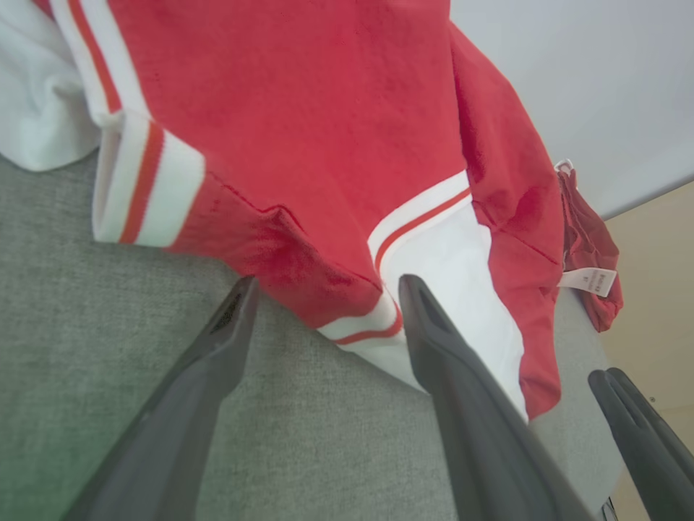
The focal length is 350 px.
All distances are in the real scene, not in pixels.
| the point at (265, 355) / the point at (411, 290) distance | 60 millimetres |
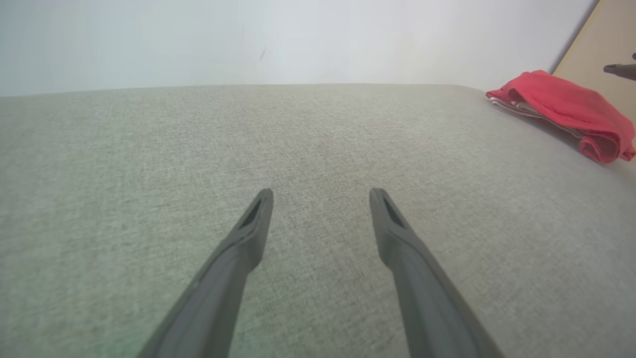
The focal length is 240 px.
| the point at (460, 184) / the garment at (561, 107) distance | 291 millimetres |
